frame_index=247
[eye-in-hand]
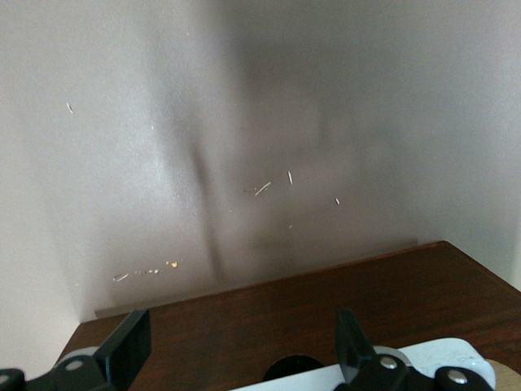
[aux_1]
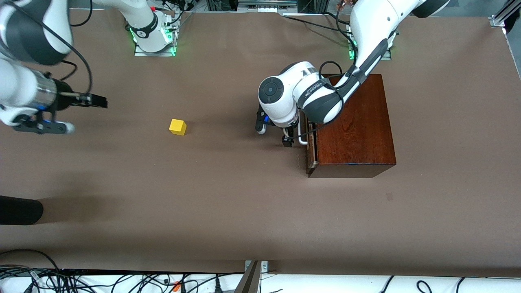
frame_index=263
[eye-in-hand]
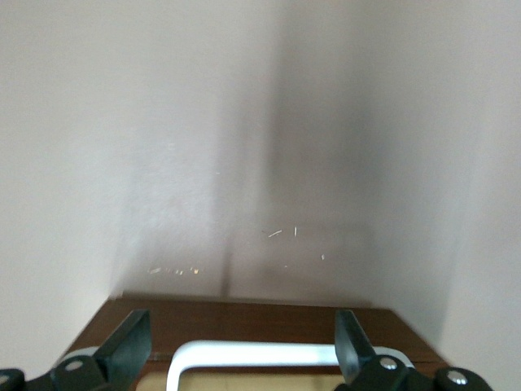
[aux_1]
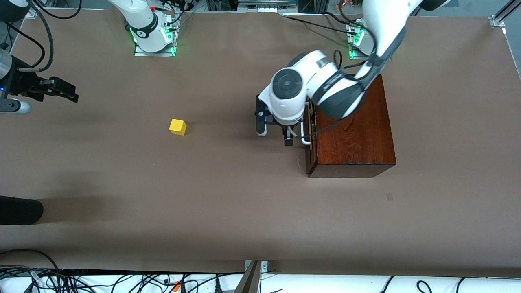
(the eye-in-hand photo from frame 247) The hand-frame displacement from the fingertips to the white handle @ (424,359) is 8.6 cm to the right, 1.1 cm down and 1.9 cm back.
